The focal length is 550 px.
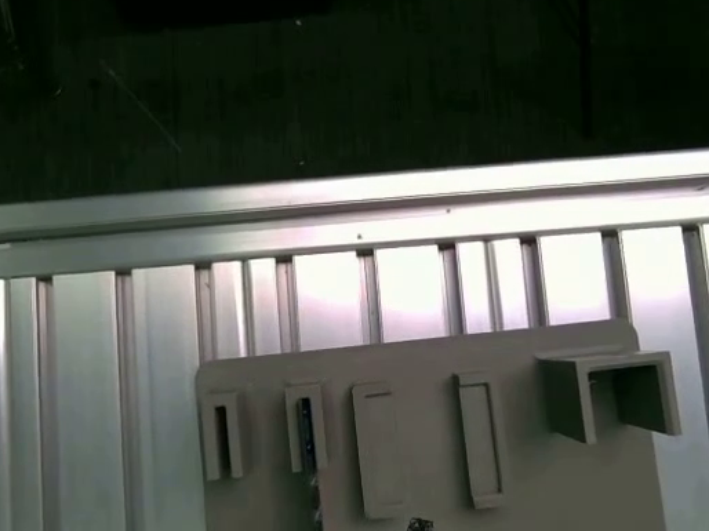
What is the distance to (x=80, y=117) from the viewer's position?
1.04m

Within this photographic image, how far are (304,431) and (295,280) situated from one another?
0.07 m

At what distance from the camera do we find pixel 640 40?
42.74 inches

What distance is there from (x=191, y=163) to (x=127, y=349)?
2.728 ft

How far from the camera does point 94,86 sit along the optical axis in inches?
41.09

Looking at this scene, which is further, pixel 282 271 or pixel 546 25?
pixel 546 25

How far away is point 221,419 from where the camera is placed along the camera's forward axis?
230 mm

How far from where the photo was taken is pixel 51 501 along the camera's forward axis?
0.24 metres

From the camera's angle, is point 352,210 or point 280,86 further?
point 280,86

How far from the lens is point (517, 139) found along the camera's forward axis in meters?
1.05

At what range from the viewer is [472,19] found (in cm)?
107.7

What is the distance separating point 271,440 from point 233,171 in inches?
33.14

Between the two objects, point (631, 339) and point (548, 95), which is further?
point (548, 95)

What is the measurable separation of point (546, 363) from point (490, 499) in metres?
0.07

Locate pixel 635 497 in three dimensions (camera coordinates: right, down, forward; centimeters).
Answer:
(12.9, 10.7, 24.8)

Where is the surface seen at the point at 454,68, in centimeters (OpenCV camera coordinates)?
(19.0, -37.5, 106.4)

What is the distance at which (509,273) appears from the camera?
263 millimetres
